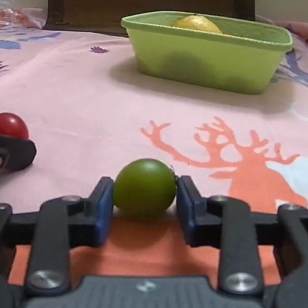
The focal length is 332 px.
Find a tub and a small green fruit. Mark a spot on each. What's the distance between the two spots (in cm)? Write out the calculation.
Tub: at (206, 57), depth ≈ 29.6 cm
Small green fruit: at (145, 192), depth ≈ 13.4 cm
Offset across the image ≈ 9.9 cm
Depth offset = 29.6 − 13.4 = 16.2 cm
Total distance = √(offset across the image² + depth offset²) = √(9.9² + 16.2²) = 19.0 cm
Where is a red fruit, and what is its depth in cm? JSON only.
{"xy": [6, 125], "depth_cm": 18.1}
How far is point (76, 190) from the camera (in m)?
0.170
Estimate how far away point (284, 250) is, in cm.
7.6
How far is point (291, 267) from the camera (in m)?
0.068
